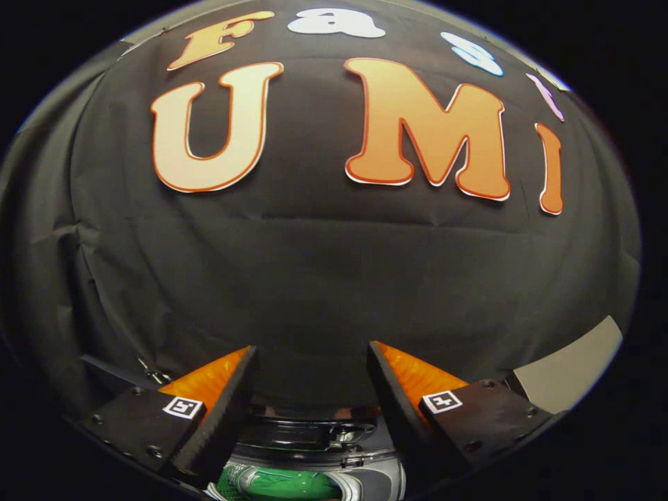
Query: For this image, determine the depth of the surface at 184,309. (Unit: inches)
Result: 17.4in
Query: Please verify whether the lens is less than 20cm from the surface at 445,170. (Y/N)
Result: N
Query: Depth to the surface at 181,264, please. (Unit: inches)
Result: 16.2in
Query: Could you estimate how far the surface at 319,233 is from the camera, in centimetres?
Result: 38.9cm
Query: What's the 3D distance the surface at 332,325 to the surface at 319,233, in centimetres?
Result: 21.9cm
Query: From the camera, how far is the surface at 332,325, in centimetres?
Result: 43.8cm
